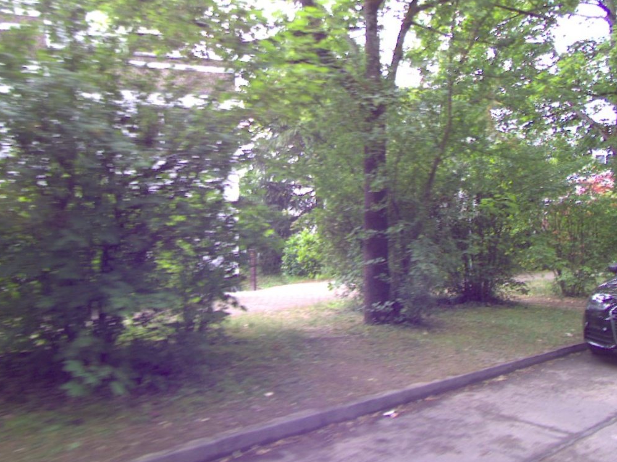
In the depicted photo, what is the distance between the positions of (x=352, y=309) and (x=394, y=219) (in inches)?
78.2

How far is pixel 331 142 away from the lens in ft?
30.1

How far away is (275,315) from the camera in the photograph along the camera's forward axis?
30.9ft

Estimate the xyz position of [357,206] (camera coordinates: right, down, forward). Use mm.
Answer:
(686, -340, 8933)

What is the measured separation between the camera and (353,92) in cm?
774

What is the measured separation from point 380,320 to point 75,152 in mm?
5211

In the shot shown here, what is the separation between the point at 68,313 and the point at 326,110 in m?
4.53

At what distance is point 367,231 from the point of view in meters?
7.99

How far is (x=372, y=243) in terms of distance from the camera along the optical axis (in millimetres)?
8263

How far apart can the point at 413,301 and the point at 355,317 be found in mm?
917

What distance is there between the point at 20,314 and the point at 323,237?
6.01 metres

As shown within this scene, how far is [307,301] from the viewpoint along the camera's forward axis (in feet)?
38.0

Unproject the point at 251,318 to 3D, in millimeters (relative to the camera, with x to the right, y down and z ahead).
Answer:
(-826, 1209, 8749)

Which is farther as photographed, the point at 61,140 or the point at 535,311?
the point at 535,311

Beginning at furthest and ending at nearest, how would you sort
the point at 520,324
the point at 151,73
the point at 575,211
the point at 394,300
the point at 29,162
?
the point at 575,211 > the point at 520,324 > the point at 394,300 > the point at 151,73 > the point at 29,162

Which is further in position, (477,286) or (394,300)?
(477,286)

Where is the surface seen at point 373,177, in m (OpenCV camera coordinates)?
(0.79, -0.63, 7.75)

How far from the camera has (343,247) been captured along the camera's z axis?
1096 cm

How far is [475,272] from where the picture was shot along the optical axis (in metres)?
10.9

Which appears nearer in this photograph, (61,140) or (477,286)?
(61,140)

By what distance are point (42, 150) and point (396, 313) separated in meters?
5.41

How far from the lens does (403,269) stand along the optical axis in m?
8.41

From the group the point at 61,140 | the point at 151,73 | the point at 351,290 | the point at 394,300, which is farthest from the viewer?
the point at 351,290
